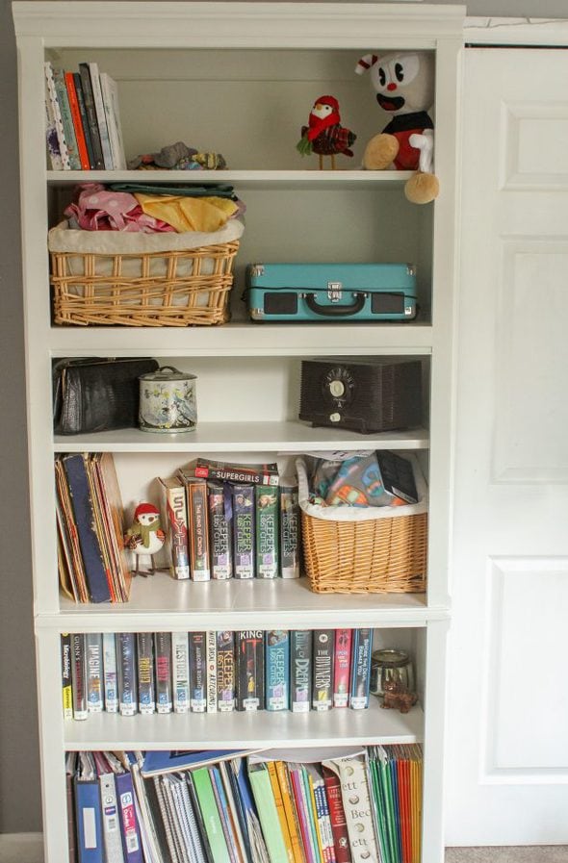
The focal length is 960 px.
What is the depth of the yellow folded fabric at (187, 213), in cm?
193.6
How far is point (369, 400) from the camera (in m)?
2.059
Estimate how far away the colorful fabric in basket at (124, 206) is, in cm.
192.0
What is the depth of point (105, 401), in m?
2.047
